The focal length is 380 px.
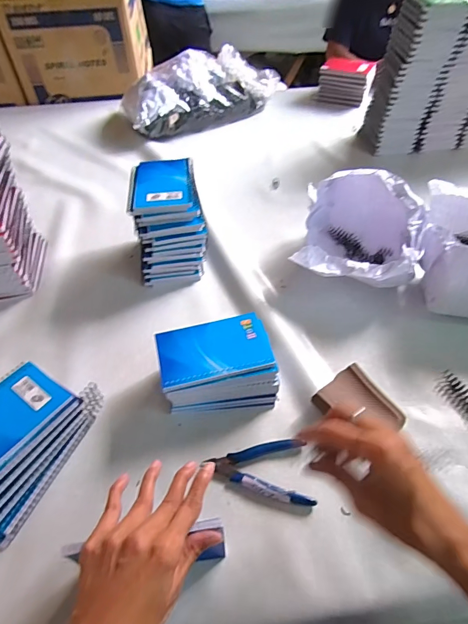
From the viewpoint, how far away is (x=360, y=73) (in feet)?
3.453

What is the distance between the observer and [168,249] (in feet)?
1.932

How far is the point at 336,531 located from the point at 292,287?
349mm

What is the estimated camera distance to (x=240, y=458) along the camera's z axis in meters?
0.430

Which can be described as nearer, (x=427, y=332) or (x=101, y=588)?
(x=101, y=588)

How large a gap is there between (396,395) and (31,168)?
0.905 metres

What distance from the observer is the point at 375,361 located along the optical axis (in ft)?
1.692

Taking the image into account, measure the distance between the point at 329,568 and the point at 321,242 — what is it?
49.3 centimetres

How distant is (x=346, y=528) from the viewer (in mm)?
380

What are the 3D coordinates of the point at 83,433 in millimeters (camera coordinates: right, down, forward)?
(-178, 144, 446)

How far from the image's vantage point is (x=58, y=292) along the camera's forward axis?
61.0cm

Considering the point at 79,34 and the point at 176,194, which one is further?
the point at 79,34

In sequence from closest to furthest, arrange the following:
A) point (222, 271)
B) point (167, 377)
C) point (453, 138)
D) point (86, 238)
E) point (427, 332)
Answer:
point (167, 377)
point (427, 332)
point (222, 271)
point (86, 238)
point (453, 138)

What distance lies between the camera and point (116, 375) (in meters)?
0.511

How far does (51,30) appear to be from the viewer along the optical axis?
3.388ft

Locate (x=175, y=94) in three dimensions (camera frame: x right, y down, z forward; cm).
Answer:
(-14.6, -54.3, 94.3)

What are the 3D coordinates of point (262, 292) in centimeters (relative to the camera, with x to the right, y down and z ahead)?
(4.5, -3.0, 59.2)

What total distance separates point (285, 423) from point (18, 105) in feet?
4.121

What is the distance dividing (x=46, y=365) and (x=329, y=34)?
4.938ft

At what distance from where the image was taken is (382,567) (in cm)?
35.6

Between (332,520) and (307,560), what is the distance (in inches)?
1.78

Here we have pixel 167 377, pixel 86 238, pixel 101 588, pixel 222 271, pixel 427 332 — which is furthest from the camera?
pixel 86 238

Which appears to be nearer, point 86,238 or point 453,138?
point 86,238
